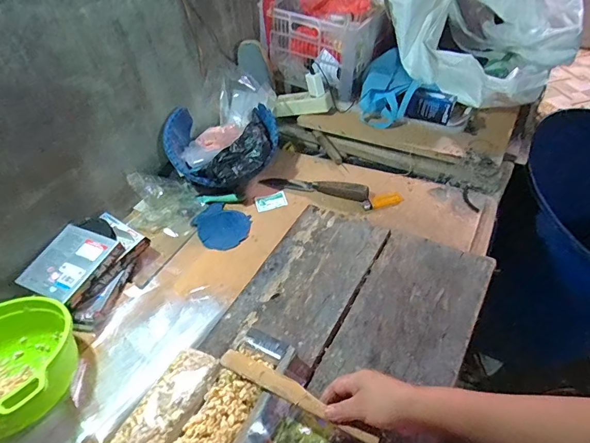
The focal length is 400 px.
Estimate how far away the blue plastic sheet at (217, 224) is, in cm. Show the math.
Opposite edges: (191, 223), (251, 223)
Actual size across the line of sight ≈ 12.5 cm
Apparent size = 251 − 191 = 60 px
Distance = focal length × actual size / apparent size = 400 × 12.5 / 60 = 83.3 cm
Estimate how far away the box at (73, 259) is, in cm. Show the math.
Opposite edges: (15, 282), (118, 243)
Actual size across the line of sight ≈ 19.9 cm
Apparent size = √((118 − 15)² + (282 − 243)²) = 110 px
Distance = focal length × actual size / apparent size = 400 × 19.9 / 110 = 72.4 cm
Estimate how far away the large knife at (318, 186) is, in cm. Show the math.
Opposite edges: (259, 180), (369, 196)
Actual size across the line of sight ≈ 24.0 cm
Apparent size = √((369 − 259)² + (196 − 180)²) = 111 px
Distance = focal length × actual size / apparent size = 400 × 24.0 / 111 = 86.5 cm
